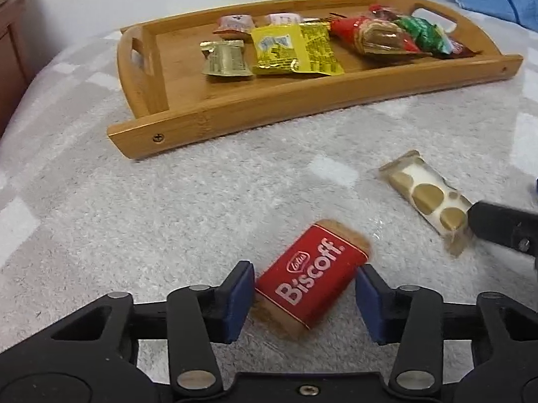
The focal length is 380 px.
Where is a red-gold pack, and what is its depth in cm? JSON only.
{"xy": [300, 287], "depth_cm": 16.4}
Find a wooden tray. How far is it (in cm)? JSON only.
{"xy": [191, 117], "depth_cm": 22.9}
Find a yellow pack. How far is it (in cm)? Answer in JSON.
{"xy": [286, 47], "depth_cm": 31.6}
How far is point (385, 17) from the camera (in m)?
0.42
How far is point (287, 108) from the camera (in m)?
0.26
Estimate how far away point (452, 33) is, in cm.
37.7
